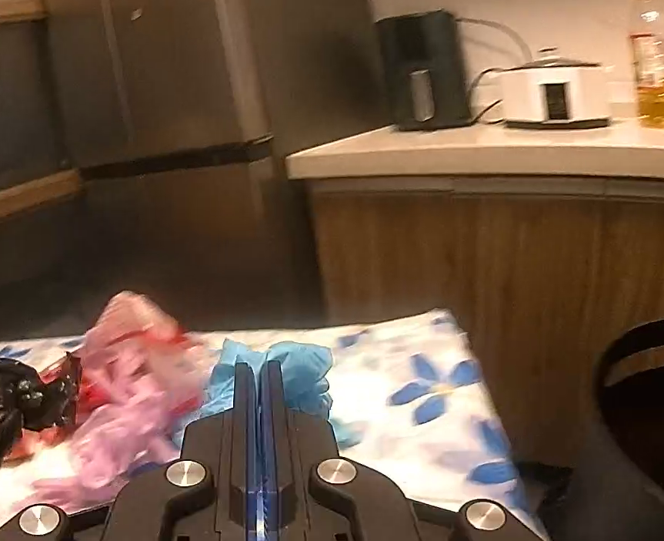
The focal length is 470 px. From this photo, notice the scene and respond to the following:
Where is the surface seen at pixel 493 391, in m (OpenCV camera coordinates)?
(0.356, 0.257, 0.971)

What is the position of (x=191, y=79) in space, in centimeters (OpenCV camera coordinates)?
(-28.5, -40.1, 90.8)

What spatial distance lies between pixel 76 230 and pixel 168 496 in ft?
4.949

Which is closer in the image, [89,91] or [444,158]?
[444,158]

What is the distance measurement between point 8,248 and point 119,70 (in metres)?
0.634

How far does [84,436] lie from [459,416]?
0.316 meters

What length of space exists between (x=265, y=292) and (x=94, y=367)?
658 mm

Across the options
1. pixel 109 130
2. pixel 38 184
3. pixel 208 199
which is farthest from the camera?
pixel 38 184

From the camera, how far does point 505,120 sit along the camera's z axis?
1.043m

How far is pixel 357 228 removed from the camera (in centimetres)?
100.8

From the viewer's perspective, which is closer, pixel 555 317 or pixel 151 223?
pixel 555 317

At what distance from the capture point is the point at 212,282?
1107 mm

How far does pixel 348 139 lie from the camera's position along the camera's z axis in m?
1.180

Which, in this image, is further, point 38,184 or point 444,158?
point 38,184

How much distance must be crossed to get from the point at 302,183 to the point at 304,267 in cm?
18.8

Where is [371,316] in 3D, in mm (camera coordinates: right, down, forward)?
(90, 103, 1073)

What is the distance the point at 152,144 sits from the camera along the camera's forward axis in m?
1.037

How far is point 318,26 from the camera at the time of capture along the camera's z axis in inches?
42.32

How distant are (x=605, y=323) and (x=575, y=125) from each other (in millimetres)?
415

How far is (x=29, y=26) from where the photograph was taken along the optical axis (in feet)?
3.705

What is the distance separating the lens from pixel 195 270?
44.41 inches

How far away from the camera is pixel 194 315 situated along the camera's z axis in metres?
1.193

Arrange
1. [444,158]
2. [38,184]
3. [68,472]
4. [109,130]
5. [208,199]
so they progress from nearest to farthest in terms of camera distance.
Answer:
[68,472] < [444,158] < [208,199] < [109,130] < [38,184]
